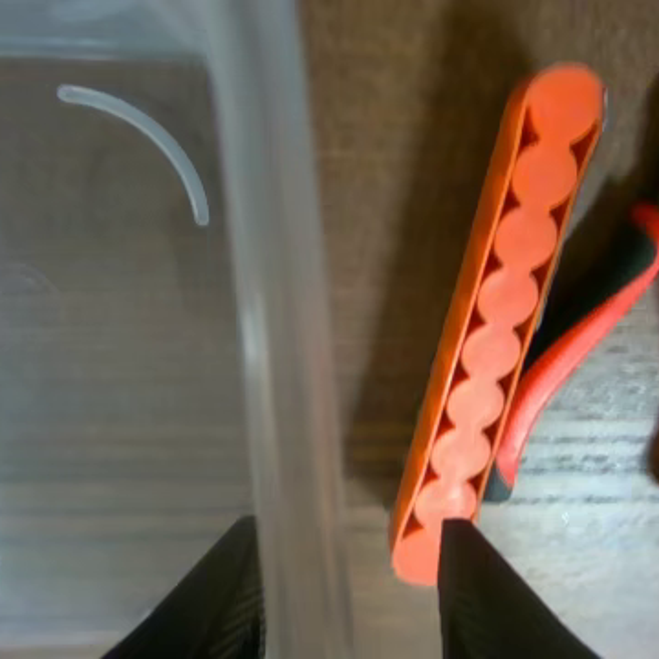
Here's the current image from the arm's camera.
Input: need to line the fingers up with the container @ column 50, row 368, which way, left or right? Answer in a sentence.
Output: In the photo, the container @ column 50, row 368 is found to the left of the gripper.
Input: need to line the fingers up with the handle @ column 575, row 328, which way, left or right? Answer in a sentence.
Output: In the photo, the handle @ column 575, row 328 is found to the right of the gripper.
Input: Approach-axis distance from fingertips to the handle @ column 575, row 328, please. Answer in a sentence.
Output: The fingertips would draw level with the handle @ column 575, row 328 after a forward move of 5.4 cm.
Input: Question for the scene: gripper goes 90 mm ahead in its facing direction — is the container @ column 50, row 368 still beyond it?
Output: Nope
